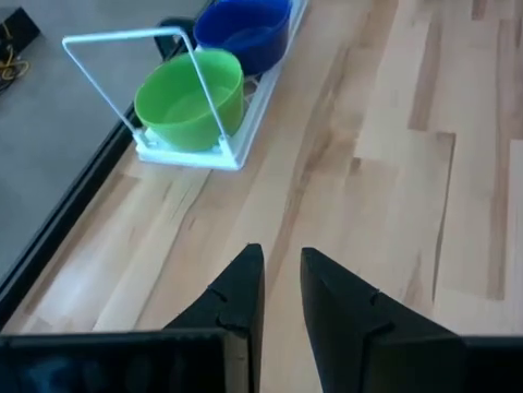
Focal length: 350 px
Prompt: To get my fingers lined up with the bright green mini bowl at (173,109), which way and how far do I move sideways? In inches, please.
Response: 4.2 in to the left

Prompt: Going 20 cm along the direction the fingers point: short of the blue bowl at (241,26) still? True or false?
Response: true

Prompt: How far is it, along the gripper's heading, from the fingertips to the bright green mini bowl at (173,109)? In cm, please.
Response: 34.6 cm

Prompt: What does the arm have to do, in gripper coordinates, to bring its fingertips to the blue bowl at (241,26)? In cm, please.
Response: 2.7 cm to the left / 11.3 cm up / 43.4 cm forward

